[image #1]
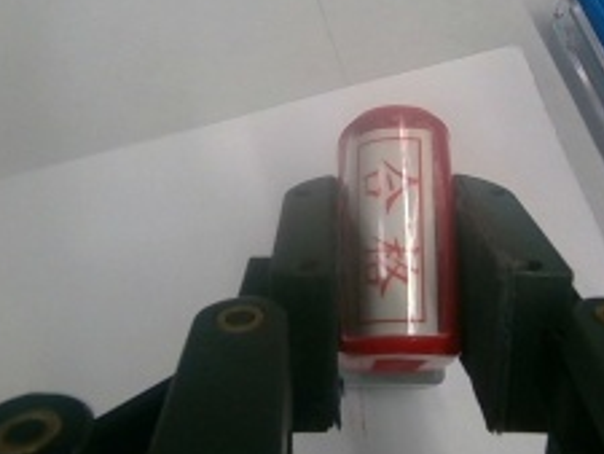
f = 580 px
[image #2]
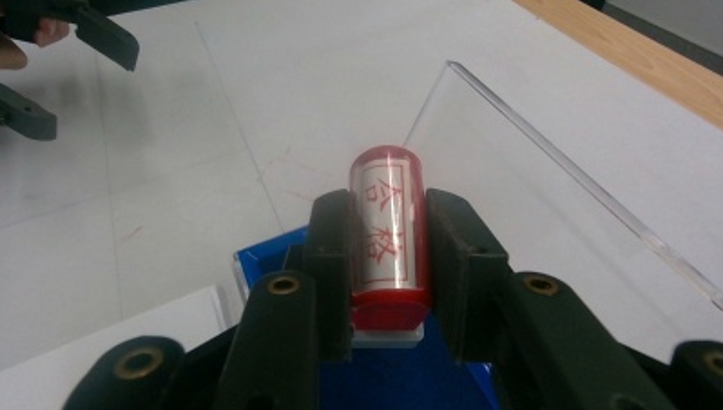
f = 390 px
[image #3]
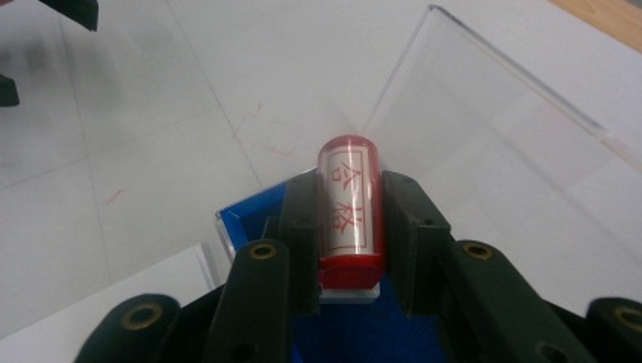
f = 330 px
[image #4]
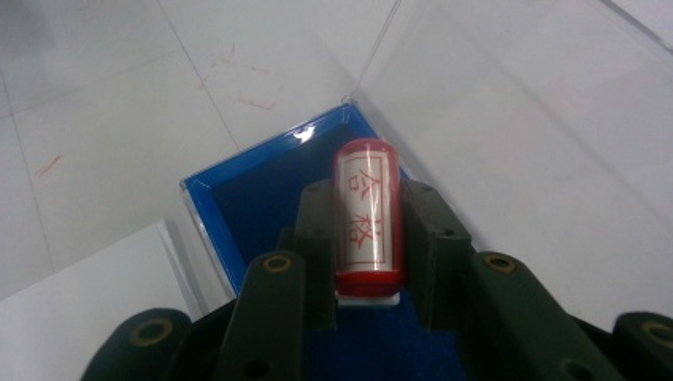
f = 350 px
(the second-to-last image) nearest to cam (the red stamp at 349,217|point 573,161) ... The red stamp at 349,217.
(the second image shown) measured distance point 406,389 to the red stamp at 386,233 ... 9.3 centimeters.
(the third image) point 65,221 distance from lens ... 18.8 centimeters.
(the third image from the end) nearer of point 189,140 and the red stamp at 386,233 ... The red stamp at 386,233.
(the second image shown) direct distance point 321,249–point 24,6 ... 28.7 centimeters.
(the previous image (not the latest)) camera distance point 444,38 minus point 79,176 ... -7.0 centimeters.
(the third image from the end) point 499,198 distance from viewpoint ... 23.6 centimeters.
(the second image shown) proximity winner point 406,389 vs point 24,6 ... Point 406,389.
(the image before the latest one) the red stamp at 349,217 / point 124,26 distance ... 30.1 centimeters.
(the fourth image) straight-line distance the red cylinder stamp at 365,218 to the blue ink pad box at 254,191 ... 6.4 centimeters.
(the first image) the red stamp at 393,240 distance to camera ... 9.2 centimeters.
